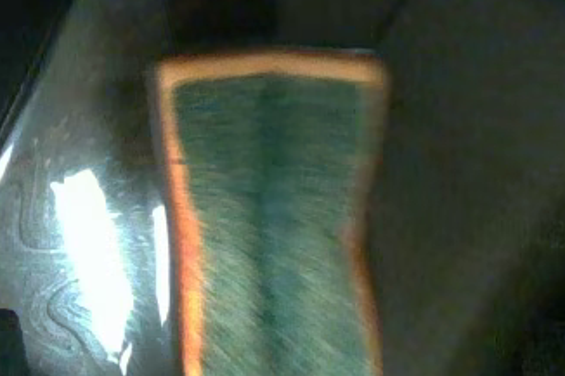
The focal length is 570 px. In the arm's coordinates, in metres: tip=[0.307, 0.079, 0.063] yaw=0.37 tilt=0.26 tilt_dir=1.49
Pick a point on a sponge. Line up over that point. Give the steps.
Sponge: at (272, 231)
Spot straight below the gripper: (251, 241)
Gap right in the image ≈ 0.005 m
Gap up in the image ≈ 0.002 m
Image right, in the arm's axes = (cos(yaw), sin(yaw)) = (cos(0.37), sin(0.37)) = (0.932, 0.362)
Image up, in the arm's axes = (-sin(yaw), cos(yaw)) = (-0.362, 0.932)
Move = gap right × image right + gap up × image up = 0.005 × (0.932, 0.362) + 0.002 × (-0.362, 0.932) = (0.004, 0.004) m
New position = tip + move = (0.307, 0.079) + (0.004, 0.004) = (0.311, 0.083) m
Length of the move = √(0.004² + 0.004²) = 0.006 m
Lined up before moving (within 0.02 m)? 0.006 < 0.02, so yes
